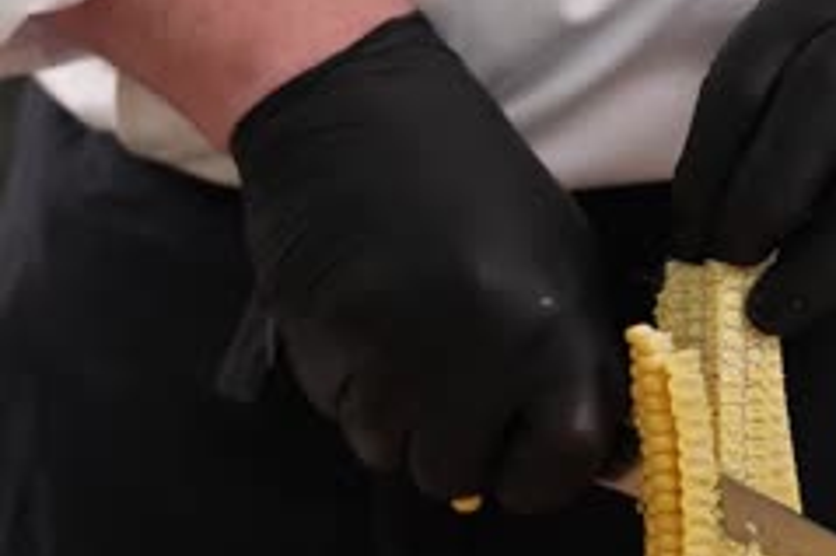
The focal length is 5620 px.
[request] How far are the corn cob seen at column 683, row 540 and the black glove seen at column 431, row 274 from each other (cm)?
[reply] 10.6
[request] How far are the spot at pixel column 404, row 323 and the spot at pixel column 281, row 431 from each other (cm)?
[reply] 15.3
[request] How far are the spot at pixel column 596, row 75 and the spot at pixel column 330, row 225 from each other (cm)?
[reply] 11.0
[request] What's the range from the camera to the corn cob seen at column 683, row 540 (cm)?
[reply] 161.7
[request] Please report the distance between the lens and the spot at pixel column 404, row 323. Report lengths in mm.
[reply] 1628
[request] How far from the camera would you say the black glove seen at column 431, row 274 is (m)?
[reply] 1.621
